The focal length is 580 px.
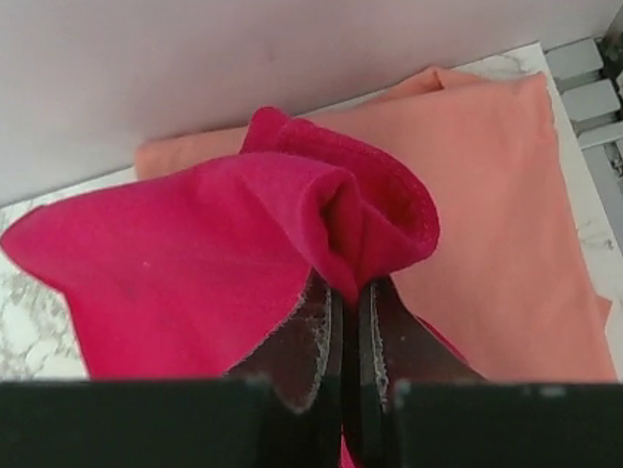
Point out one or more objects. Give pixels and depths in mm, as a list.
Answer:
- pink t-shirt (500, 208): 320 mm

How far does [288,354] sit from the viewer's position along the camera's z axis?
8.9 centimetres

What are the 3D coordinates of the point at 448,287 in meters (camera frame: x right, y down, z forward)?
(0.076, 0.029, 0.318)

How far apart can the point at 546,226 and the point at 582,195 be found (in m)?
0.04

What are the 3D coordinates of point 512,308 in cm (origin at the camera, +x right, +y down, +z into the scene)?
(10.9, 4.0, 30.9)

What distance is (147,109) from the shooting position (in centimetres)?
31.8

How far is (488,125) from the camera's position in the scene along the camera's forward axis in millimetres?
322

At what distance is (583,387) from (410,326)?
66mm

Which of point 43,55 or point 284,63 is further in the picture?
point 284,63

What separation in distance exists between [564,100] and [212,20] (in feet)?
0.76

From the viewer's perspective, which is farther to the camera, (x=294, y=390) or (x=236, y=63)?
(x=236, y=63)

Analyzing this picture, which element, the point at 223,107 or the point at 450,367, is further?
the point at 223,107

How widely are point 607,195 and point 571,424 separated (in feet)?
1.16

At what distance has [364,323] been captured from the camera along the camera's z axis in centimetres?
10.1

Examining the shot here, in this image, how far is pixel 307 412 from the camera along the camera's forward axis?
0.141 ft

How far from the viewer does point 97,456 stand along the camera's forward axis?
0.03 meters

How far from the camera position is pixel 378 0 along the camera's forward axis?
0.26 metres

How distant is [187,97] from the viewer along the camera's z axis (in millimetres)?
315
